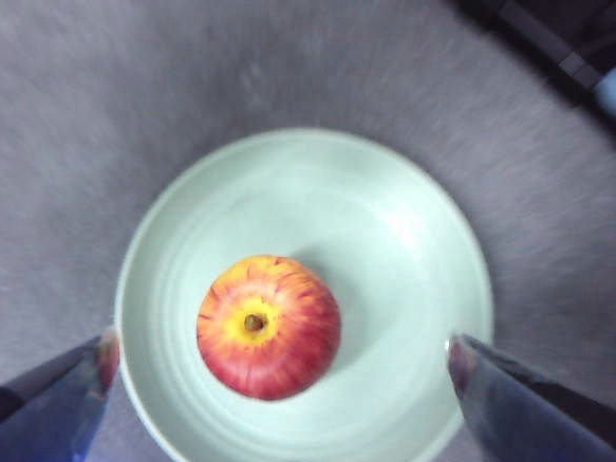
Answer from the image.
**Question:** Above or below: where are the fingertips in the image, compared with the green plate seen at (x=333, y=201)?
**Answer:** Below.

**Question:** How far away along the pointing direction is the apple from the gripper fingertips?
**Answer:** Roughly 6.8 cm.

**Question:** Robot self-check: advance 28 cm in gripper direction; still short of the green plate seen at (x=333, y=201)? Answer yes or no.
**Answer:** No.

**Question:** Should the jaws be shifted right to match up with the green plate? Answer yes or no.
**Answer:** Yes.

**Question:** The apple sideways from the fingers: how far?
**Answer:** 0.7 cm left.

